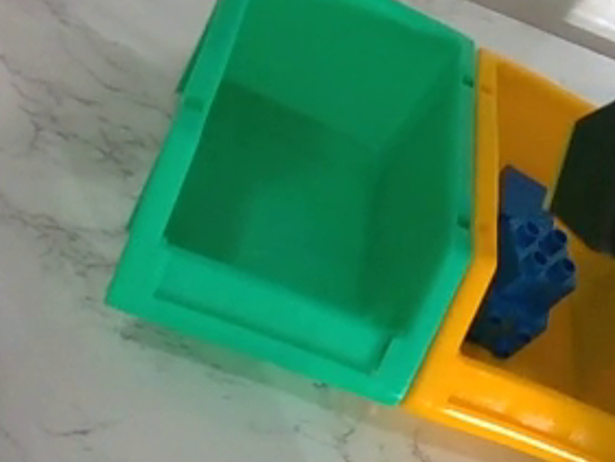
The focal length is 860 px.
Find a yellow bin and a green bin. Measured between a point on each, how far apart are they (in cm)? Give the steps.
Yellow bin: at (585, 421), depth ≈ 35.9 cm
Green bin: at (303, 217), depth ≈ 40.5 cm
Offset across the image ≈ 15.0 cm
Depth offset = 40.5 − 35.9 = 4.6 cm
Distance = √(offset across the image² + depth offset²) = √(15.0² + 4.6²) = 15.7 cm
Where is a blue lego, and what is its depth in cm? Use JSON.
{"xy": [537, 272], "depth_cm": 37.8}
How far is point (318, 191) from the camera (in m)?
0.420
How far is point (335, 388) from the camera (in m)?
0.365
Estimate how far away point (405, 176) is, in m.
0.406
